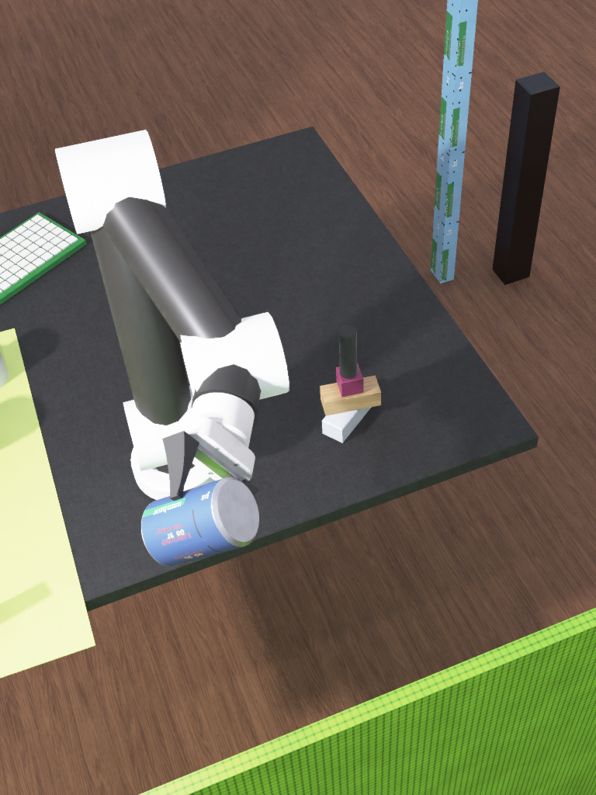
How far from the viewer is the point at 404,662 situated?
221.2 centimetres

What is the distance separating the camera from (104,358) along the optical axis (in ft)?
5.440

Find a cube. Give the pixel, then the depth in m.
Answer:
(350, 383), 1.475 m

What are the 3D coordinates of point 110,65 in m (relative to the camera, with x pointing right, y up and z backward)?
(-0.706, 1.251, -3.862)

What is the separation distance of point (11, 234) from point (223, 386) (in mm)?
861

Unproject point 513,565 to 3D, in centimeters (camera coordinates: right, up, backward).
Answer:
(49.5, -38.6, -235.6)

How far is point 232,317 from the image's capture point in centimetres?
120.2

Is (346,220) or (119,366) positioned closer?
(119,366)

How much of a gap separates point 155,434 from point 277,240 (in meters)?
0.577

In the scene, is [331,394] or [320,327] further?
[320,327]

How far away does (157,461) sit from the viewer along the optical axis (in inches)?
55.20

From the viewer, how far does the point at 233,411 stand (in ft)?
3.754

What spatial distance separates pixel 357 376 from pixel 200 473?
263 millimetres

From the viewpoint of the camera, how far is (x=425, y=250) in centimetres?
308.6

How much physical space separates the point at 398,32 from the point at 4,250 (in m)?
2.548

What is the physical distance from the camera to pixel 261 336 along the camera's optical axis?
118.8 centimetres

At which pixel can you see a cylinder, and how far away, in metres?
(348,352), 1.430 metres

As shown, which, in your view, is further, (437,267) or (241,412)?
(437,267)

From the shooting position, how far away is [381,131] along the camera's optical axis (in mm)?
3496
